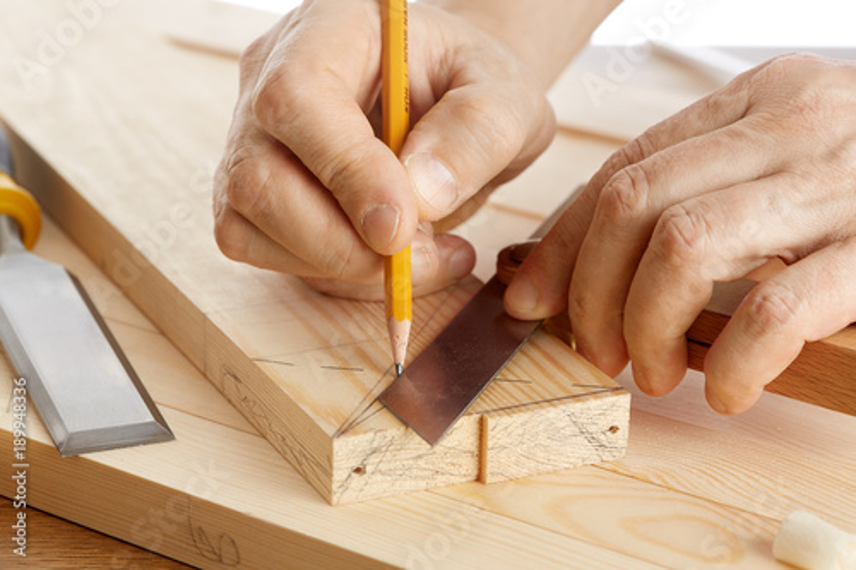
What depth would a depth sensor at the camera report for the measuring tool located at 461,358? 386 mm from the camera.
